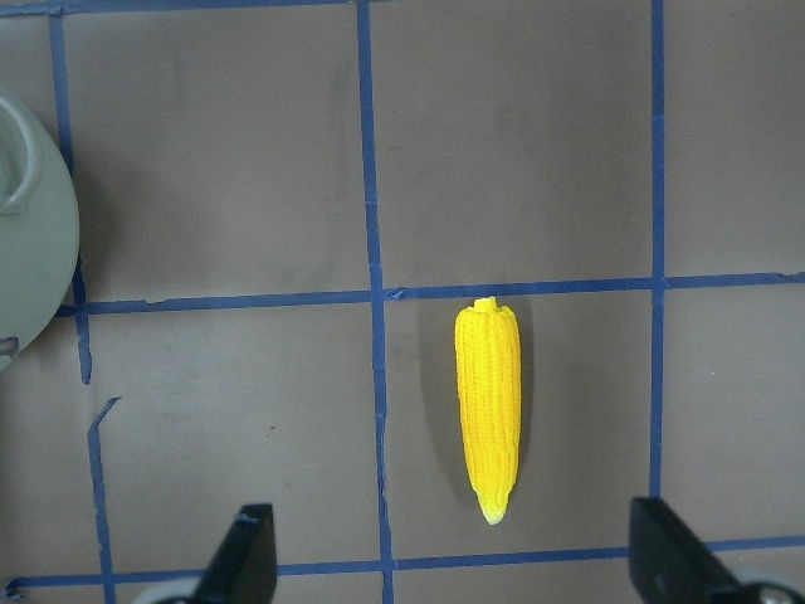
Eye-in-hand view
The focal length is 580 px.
I need the length of the corn near (489, 408). Report lengths in millimetres. Leave out the unit. -> 188
Let's figure out how wide the corn near (489, 408) is. Report lengths in millimetres. Leave out the unit. -> 50
